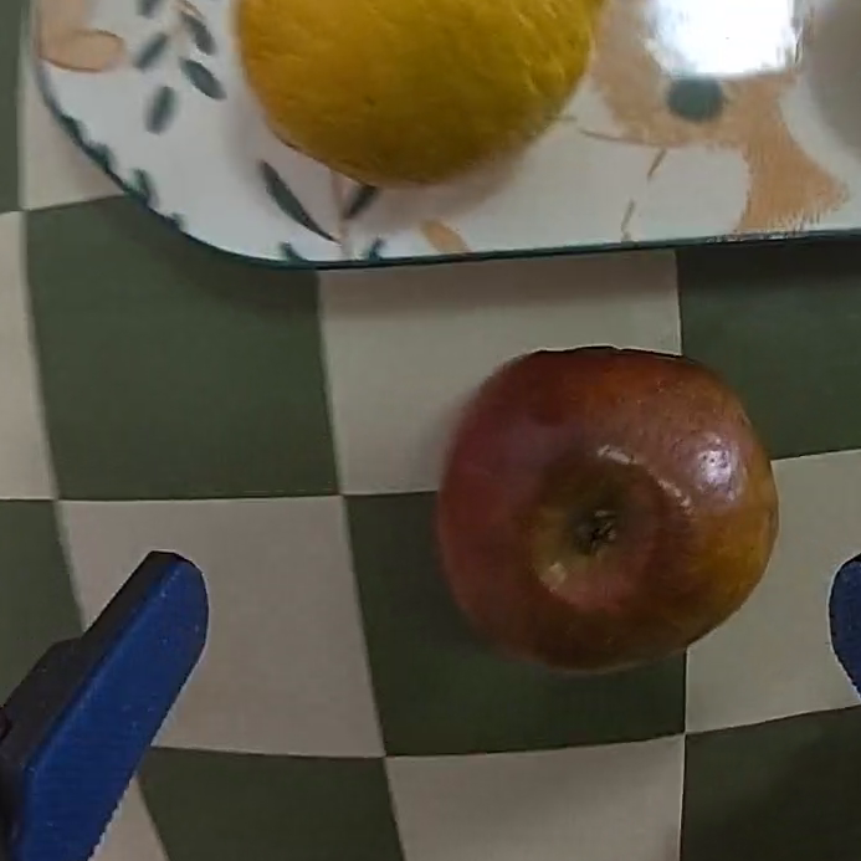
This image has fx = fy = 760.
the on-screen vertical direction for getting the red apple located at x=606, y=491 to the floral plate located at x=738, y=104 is up
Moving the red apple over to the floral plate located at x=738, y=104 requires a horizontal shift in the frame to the right.
